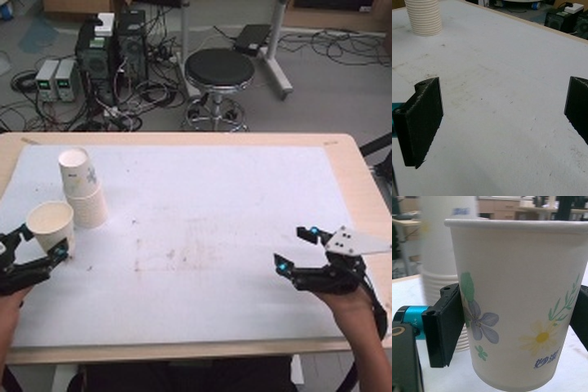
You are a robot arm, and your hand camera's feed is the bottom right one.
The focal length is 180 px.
Query: If you stretched a string from the spot at x=412, y=314 straight to the spot at x=564, y=315, how long would it be?
Result: 6.8 centimeters
Query: The cup @ x=519, y=297 is less than 4 centimeters from camera, true? (yes/no)
Result: No
Query: Tell me the distance from the viewpoint to the spot at x=507, y=351.
Result: 8.3 centimeters
Query: Can you measure the spot at x=555, y=338 to the cup @ x=519, y=297?
Result: 3.1 centimeters
Query: Depth to the spot at x=521, y=317, please.
Result: 7.2 centimeters
Query: Estimate depth: the spot at x=491, y=297.
Result: 7.3 centimeters
